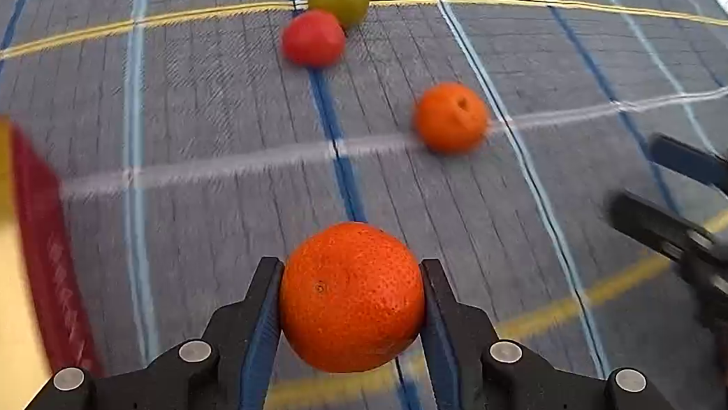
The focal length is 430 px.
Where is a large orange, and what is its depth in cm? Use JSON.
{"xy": [351, 297], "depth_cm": 9.3}
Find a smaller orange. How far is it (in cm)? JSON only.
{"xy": [449, 116], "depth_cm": 20.6}
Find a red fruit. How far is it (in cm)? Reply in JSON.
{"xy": [313, 38], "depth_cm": 22.2}
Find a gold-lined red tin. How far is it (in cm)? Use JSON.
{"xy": [18, 216], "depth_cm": 12.6}
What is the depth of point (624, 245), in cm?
21.3
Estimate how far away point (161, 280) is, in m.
0.171
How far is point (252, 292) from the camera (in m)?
0.095
